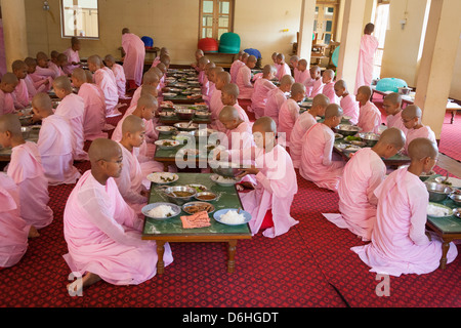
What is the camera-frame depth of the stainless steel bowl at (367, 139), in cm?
646.9
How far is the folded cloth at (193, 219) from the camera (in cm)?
363.3
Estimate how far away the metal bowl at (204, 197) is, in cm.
412.7
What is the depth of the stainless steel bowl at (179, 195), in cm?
409.6
